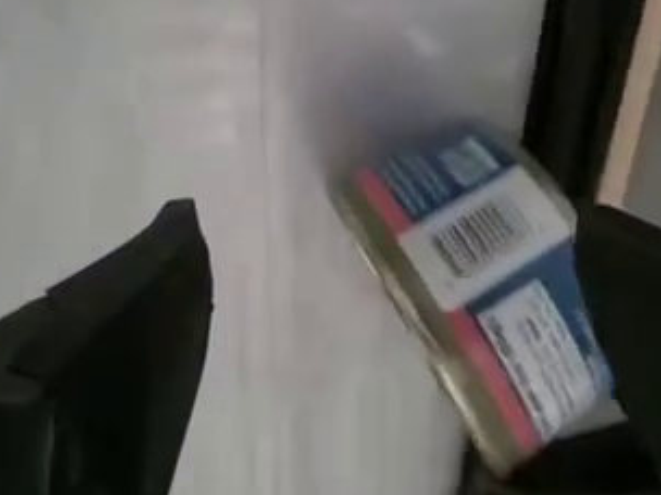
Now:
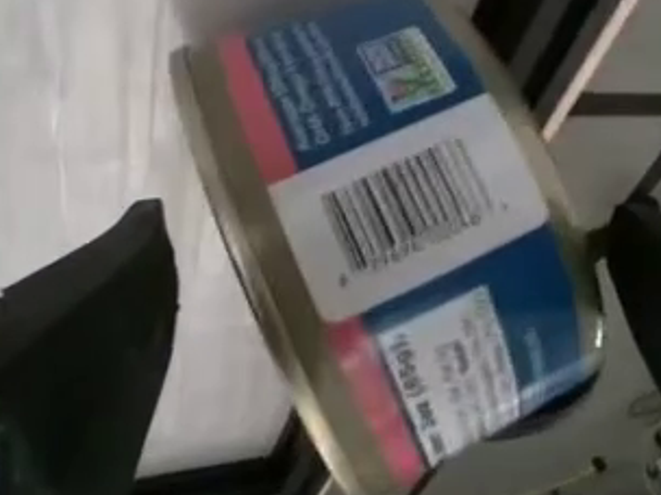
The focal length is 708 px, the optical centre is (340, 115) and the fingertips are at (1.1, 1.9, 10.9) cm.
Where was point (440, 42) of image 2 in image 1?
[490, 149]
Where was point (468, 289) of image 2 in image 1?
[528, 281]
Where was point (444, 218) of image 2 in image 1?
[505, 240]
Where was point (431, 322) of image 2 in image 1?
[509, 305]
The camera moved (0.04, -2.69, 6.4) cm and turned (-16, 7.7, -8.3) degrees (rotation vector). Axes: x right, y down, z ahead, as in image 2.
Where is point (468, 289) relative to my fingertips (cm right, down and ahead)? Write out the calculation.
Match in image 1: (528, 281)
Lens distortion: small
With the camera's turn undone = (528, 281) rotated by (16, -7.7, 8.3) degrees = (415, 96)
Disparity in y = 96 - 289 = -193 px
Pixels from centre = 96 - 115 = -19 px
Depth = (focal length × move down - pixels from centre × move ahead) / disparity = (708 × (-2.69) - (-19) × 6.4) / (-193) = (-1904.52 - (-121.6)) / (-193) = -1782.92 / (-193) = 9.2 cm
Right of the camera = (x - centre x) × depth / focal length = (468 - 340) × 9.2 / 708 = 1.7 cm
Down from the camera = (y - centre y) × depth / focal length = (289 - 115) × 9.2 / 708 = 2.3 cm
From the fingertips = (right, down, depth) - fingertips = (1.7, 2.3, 9.2) - (1.1, 1.9, 10.9) = (0.6, 0.4, -1.7) cm
Between the fingers? yes
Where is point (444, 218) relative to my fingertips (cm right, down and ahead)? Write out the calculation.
Match in image 1: (505, 240)
Lens distortion: small
With the camera's turn undone = (505, 240) rotated by (16, -7.7, 8.3) degrees = (401, 56)
Disparity in y = 56 - 218 = -162 px
Pixels from centre = 56 - 115 = -59 px
Depth = (focal length × move down - pixels from centre × move ahead) / disparity = (708 × (-2.69) - (-59) × 6.4) / (-162) = (-1904.52 - (-377.6)) / (-162) = -1526.92 / (-162) = 9.4 cm
Right of the camera = (x - centre x) × depth / focal length = (444 - 340) × 9.4 / 708 = 1.4 cm
Down from the camera = (y - centre y) × depth / focal length = (218 - 115) × 9.4 / 708 = 1.4 cm
From the fingertips = (right, down, depth) - fingertips = (1.4, 1.4, 9.4) - (1.1, 1.9, 10.9) = (0.3, -0.5, -1.5) cm
Between the fingers? maybe
